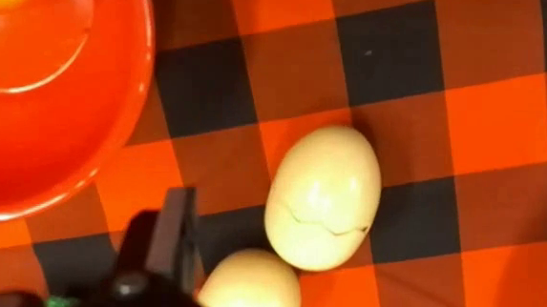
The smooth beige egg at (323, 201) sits 268 millimeters from the camera.
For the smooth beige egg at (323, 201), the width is 41 millimeters.
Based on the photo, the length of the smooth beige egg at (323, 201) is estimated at 60 millimeters.
